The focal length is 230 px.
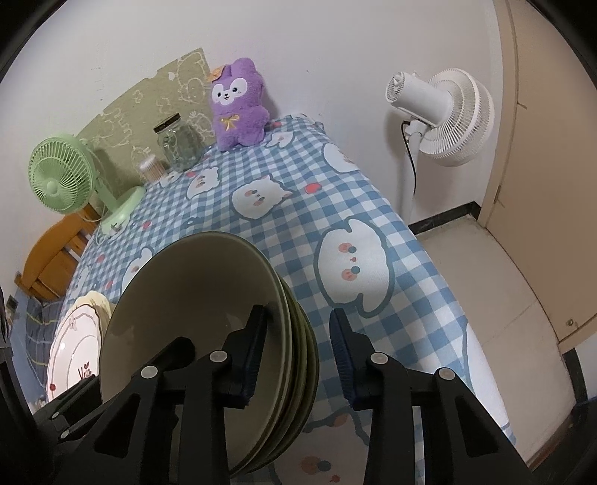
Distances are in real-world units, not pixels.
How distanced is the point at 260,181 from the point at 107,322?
0.953ft

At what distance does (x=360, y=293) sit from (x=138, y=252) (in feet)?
1.177

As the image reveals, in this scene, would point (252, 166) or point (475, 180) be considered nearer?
point (252, 166)

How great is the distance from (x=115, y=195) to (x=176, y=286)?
2.259 feet

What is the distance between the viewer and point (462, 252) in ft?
3.037

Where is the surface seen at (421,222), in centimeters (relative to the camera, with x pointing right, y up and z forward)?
(61.8, 16.7, 100.7)

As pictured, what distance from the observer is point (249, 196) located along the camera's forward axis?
1.061ft

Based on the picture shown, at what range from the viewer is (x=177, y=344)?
12.0 cm

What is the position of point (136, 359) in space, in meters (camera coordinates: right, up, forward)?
(-0.100, -0.064, 0.107)

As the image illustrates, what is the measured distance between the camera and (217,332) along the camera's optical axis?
0.441 feet

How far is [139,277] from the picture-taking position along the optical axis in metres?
0.118

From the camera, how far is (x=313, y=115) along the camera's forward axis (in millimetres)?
549

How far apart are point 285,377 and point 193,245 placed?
3.43 inches

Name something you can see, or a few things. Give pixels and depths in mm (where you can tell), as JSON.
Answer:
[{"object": "white red-flowered plate", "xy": [75, 351]}, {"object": "white pedestal fan", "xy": [444, 112], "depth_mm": 382}]

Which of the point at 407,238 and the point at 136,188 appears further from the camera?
the point at 136,188

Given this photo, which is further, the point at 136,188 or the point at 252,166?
the point at 136,188

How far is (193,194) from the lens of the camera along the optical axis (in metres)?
0.386

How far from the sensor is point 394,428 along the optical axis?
0.140ft
